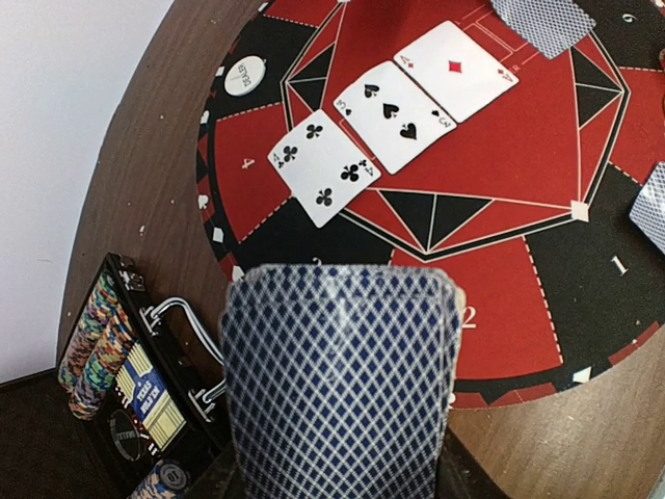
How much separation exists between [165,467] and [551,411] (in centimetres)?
32.8

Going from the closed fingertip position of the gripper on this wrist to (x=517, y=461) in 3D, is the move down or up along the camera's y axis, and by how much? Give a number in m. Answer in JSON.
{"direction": "down", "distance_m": 0.084}

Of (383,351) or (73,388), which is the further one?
(73,388)

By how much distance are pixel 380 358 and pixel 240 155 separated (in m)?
0.28

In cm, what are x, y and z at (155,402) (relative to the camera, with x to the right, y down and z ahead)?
(-17.4, 13.3, 27.4)

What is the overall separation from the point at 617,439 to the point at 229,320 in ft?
0.84

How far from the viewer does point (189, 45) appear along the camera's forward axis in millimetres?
363

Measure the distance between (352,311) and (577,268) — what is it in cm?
19.5

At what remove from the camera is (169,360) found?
0.900ft

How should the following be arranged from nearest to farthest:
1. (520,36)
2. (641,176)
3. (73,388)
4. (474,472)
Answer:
(474,472) < (641,176) < (520,36) < (73,388)

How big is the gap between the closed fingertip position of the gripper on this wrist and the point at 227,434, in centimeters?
19.9

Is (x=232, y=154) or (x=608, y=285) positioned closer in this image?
(x=608, y=285)

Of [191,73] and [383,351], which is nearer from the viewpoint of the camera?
[383,351]

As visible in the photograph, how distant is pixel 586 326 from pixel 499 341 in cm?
6.1

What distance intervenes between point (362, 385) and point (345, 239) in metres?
0.19

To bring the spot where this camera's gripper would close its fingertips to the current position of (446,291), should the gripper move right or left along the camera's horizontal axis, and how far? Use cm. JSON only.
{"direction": "right", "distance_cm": 2.0}

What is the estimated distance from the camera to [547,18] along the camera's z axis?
207mm

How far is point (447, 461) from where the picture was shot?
0.222ft

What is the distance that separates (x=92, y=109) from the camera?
38.1 cm

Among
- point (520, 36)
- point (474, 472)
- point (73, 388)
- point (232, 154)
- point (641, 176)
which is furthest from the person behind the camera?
point (73, 388)

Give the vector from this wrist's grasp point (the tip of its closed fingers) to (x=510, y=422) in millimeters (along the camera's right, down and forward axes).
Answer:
(110, 56, 103)

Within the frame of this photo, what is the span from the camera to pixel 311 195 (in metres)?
0.26

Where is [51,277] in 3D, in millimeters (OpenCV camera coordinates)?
(-431, 26, 393)

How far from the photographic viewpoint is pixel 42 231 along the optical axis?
14.38 inches

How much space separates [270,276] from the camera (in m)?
0.07

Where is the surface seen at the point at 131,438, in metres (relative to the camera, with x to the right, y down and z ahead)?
(-0.233, 0.197, 0.303)

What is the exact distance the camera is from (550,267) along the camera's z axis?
0.20 m
